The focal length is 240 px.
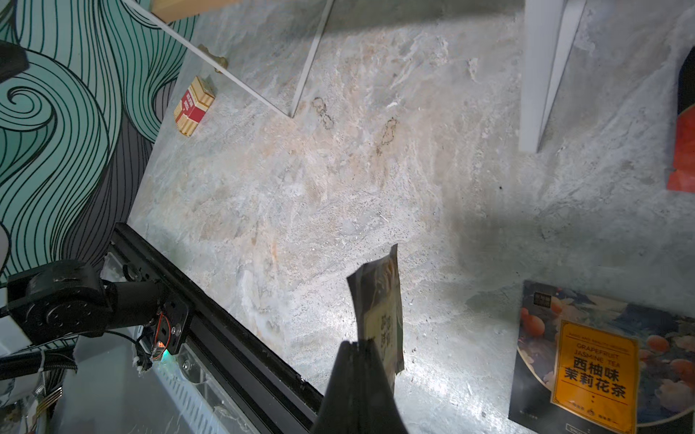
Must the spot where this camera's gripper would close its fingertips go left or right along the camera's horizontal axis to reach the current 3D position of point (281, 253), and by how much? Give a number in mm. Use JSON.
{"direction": "left", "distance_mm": 88}

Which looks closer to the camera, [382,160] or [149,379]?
[382,160]

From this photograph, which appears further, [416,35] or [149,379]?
[149,379]

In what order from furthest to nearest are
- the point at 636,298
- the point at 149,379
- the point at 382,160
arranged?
1. the point at 149,379
2. the point at 382,160
3. the point at 636,298

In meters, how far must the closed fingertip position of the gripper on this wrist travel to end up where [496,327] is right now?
0.14

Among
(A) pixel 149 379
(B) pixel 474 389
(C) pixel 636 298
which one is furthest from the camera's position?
(A) pixel 149 379

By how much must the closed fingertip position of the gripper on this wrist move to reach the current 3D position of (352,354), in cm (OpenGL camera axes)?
(-0.1, 0.5, 1.0)

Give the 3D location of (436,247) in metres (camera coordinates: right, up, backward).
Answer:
(0.071, -0.027, -0.211)

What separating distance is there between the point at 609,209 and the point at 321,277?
23.6cm

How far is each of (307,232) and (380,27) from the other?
0.24 metres

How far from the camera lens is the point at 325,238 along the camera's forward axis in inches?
10.56

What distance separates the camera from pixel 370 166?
0.26m

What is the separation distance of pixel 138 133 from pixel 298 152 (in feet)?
1.64

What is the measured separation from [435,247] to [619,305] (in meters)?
0.12

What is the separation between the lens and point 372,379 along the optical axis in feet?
0.24

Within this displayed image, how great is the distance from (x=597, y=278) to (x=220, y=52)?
24.13 inches

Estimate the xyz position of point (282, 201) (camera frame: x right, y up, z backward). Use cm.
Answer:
(-9.0, 1.4, -31.0)

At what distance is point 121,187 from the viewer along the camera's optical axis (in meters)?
0.55

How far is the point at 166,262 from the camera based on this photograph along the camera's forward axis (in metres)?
0.43

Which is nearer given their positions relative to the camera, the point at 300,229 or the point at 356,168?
the point at 356,168

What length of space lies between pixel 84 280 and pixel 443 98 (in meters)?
0.47

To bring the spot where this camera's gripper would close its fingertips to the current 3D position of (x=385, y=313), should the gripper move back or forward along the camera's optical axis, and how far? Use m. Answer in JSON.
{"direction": "forward", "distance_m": 0.022}

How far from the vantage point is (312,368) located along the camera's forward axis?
24.8 cm

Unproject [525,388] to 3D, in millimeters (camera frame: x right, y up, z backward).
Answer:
(118, -112, -166)

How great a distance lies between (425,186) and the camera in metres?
0.23

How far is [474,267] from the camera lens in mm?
194

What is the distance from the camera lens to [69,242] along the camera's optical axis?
0.51 meters
